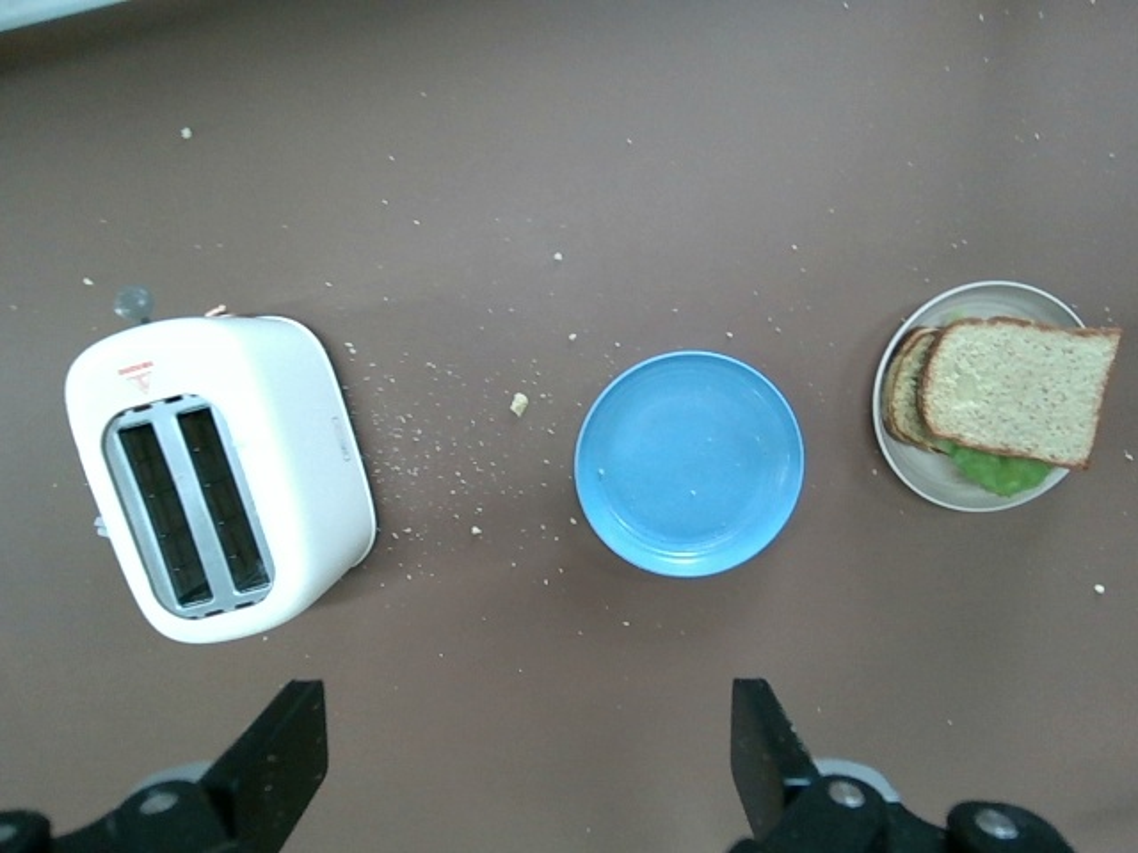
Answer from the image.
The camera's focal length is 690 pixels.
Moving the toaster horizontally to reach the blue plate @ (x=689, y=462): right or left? right
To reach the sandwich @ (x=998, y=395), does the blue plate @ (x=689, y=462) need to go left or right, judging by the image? right
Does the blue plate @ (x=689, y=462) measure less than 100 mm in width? no
